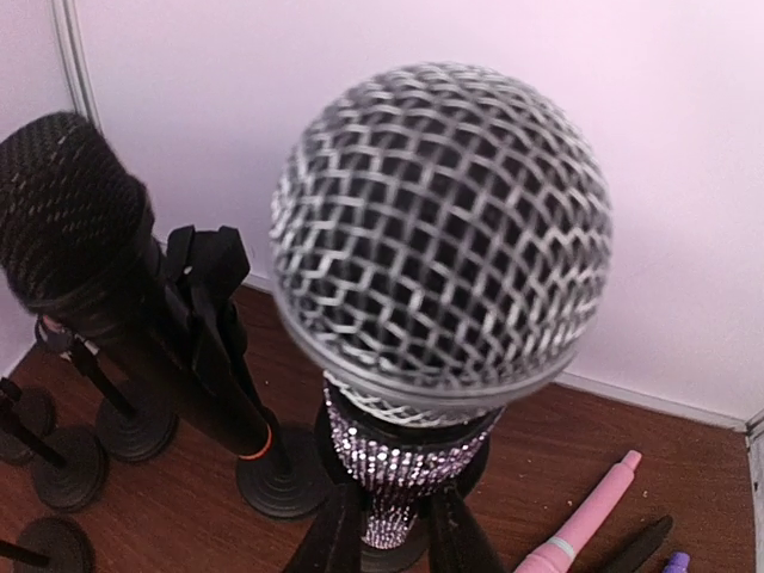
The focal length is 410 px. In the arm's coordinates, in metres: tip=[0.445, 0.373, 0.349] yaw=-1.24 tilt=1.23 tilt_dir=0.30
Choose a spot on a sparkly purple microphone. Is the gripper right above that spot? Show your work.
Sparkly purple microphone: pixel (442, 232)
Going straight down, the gripper lands at: (394, 500)
Error right in the image ≈ -0.002 m
Error up in the image ≈ 0.004 m
Image right, in the arm's axes = (cos(yaw), sin(yaw)) = (cos(-1.24), sin(-1.24)) = (0.325, -0.946)
Image up, in the arm's axes = (-sin(yaw), cos(yaw)) = (0.946, 0.325)
Move = error right × image right + error up × image up = -0.002 × (0.325, -0.946) + 0.004 × (0.946, 0.325) = (0.003, 0.003) m
Target = tip + move = (0.445, 0.373) + (0.003, 0.003) = (0.448, 0.376) m
Length of the move = √(0.003² + 0.003²) = 0.004 m
Lined up (within 0.02 m)? 0.004 < 0.02, so yes
